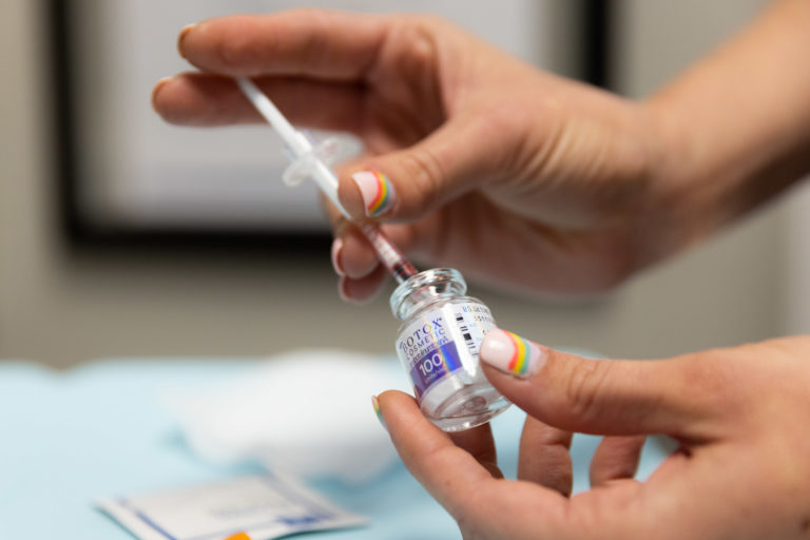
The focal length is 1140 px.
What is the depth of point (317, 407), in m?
0.382
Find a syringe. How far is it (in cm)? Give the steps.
Position in the image: (321, 176)
Opposite edges: (238, 77), (407, 277)
Size in the image = √((407 − 238)² + (277 − 77)²) = 262 px
Physical size ≈ 7.5 cm
Distance from the camera = focal length × physical size ÷ size in the image = 1140 × 7.5 ÷ 262 = 32.6 cm
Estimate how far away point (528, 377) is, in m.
0.253
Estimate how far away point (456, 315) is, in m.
0.272
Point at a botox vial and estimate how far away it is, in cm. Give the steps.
Position in the image: (444, 348)
Opposite edges: (423, 272), (467, 428)
Size in the image = √((467 − 423)² + (428 − 272)²) = 162 px
Physical size ≈ 3.9 cm
Distance from the camera = focal length × physical size ÷ size in the image = 1140 × 3.9 ÷ 162 = 27.4 cm
